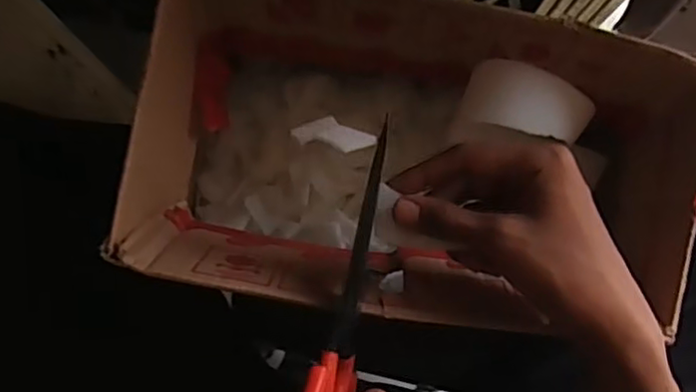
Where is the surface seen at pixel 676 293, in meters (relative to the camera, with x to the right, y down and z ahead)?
(0.183, 0.054, 0.337)

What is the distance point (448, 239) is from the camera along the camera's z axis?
319 mm

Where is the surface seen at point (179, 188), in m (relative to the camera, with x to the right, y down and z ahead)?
(-0.101, -0.004, 0.405)

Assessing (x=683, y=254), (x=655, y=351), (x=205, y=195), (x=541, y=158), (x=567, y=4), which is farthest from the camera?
(x=567, y=4)

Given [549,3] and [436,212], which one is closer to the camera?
[436,212]

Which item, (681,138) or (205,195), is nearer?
(681,138)

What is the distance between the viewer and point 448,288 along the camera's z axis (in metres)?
0.354

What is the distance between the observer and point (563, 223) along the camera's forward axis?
0.952ft

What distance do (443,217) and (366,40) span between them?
0.145 m

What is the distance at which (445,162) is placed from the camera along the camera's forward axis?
1.074 feet

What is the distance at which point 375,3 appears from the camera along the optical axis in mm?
373

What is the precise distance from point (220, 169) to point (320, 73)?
0.106m

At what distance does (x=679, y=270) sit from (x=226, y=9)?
0.997 feet

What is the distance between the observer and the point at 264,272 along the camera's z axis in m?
0.353

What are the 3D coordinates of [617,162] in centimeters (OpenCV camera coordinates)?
(18.8, -2.4, 43.1)

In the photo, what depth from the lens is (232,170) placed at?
1.656 feet

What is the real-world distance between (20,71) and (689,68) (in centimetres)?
55.6

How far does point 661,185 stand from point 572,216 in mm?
128

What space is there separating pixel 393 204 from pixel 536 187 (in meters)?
0.075

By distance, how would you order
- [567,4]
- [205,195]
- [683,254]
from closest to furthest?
[683,254]
[205,195]
[567,4]

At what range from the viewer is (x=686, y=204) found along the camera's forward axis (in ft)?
1.161

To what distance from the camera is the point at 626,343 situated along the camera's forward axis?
276 millimetres

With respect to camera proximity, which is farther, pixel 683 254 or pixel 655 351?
pixel 683 254
